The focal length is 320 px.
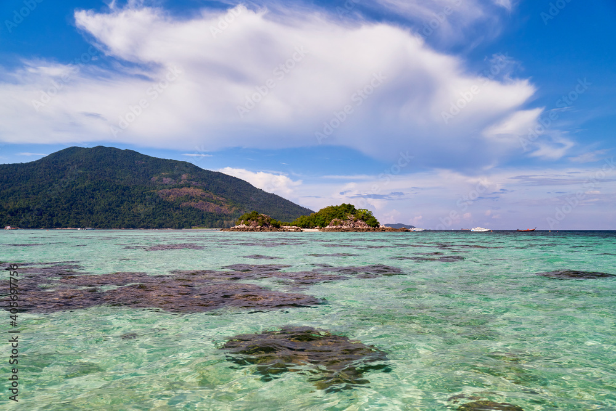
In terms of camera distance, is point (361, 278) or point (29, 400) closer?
point (29, 400)

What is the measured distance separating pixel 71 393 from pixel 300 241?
178ft

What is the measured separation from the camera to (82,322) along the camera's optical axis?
8.27 meters

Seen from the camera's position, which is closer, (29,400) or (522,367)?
(29,400)

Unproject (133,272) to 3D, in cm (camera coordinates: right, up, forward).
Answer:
(-938, -362, 1741)

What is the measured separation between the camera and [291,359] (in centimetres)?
589

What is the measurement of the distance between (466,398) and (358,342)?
8.42ft

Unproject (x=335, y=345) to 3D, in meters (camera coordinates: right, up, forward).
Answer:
(0.56, -2.88, 6.61)

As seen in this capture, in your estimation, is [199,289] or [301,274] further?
[301,274]

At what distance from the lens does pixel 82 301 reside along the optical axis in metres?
10.6

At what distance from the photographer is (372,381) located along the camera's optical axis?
524cm

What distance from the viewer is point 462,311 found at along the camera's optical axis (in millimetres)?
9672

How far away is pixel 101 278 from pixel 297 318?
11.7 meters

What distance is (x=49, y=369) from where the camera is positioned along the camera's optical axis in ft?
18.4

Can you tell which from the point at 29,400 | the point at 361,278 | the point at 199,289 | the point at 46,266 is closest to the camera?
the point at 29,400

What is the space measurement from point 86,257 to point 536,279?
31.1m

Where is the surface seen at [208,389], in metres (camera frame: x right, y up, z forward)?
(-1.55, -2.86, 5.04)

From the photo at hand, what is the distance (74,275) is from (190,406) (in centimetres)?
1529

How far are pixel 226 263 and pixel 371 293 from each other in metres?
13.0

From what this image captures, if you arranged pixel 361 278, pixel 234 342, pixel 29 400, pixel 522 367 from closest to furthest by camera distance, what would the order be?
pixel 29 400 < pixel 522 367 < pixel 234 342 < pixel 361 278

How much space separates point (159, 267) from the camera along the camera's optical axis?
19.6m

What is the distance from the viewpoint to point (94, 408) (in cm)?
440

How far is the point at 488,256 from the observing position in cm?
2903
